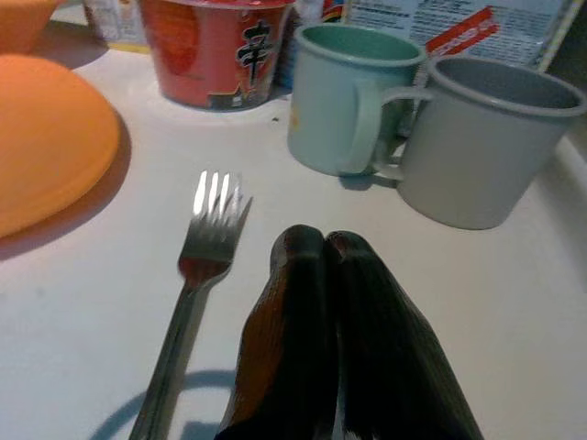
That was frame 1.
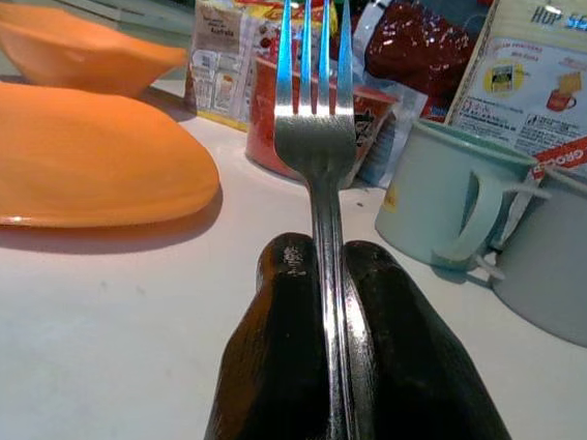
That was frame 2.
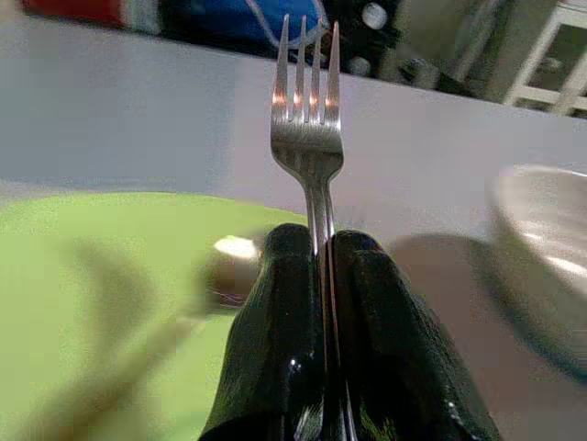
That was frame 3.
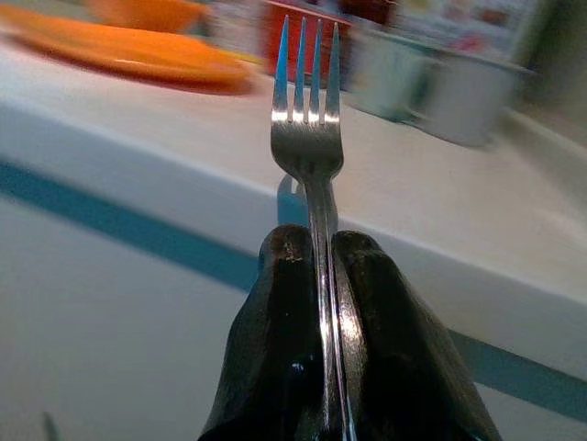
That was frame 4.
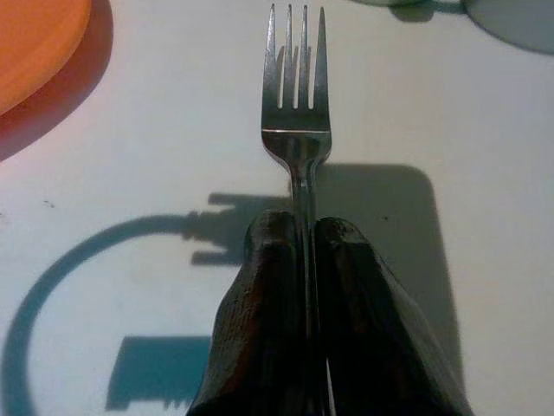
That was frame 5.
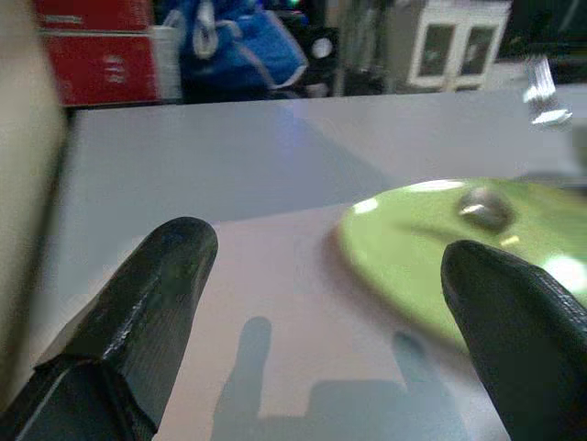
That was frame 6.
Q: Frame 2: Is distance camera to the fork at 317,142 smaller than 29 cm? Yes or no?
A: Yes.
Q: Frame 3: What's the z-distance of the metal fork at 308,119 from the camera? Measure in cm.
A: About 13.2 cm.
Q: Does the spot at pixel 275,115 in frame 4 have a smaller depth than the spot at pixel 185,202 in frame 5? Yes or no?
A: No.
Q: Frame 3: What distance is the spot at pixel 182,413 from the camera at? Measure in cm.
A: About 13.2 cm.
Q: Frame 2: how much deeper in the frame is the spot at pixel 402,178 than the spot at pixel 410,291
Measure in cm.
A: About 20.6 cm.
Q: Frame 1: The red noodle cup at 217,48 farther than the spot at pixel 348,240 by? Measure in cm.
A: About 18.9 cm.
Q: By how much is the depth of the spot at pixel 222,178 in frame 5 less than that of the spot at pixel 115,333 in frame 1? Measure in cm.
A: 3.0 cm.
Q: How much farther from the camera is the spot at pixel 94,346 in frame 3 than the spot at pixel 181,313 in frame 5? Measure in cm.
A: 5.1 cm.
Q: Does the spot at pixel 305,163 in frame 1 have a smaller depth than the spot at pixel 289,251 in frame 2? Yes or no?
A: No.
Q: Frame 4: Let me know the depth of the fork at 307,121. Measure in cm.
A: About 13.7 cm.
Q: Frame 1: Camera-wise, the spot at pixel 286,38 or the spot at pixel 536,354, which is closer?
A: The spot at pixel 536,354.
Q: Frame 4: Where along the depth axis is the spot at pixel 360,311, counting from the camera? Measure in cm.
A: About 6.8 cm.
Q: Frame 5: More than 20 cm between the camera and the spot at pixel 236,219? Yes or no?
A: No.
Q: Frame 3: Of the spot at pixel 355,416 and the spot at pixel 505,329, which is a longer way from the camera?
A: The spot at pixel 505,329.
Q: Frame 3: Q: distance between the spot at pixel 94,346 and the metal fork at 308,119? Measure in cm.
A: About 12.1 cm.
